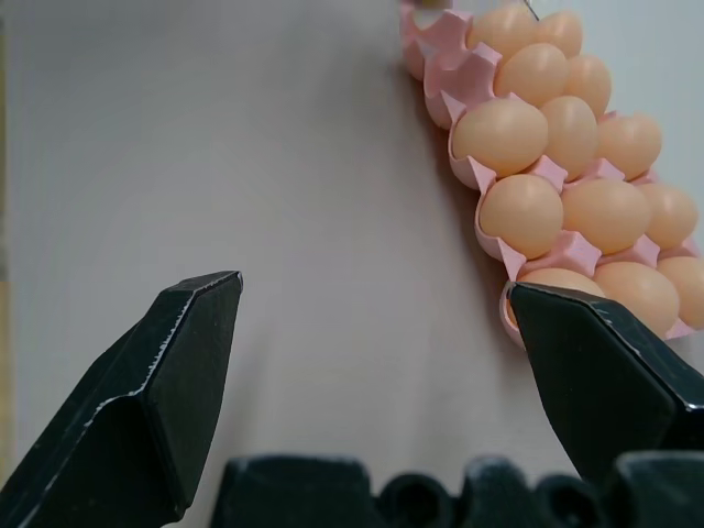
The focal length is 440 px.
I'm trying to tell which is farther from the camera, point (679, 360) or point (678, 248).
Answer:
Point (678, 248) is further.
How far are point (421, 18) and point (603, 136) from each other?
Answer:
Approximately 164 mm.
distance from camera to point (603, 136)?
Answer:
About 254 mm.
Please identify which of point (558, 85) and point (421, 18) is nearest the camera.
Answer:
Point (558, 85) is the nearer one.
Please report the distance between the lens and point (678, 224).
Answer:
I'd estimate 231 mm.
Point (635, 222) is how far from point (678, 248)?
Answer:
Roughly 44 mm in a straight line.
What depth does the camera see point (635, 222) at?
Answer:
The camera is 216 mm from point (635, 222).
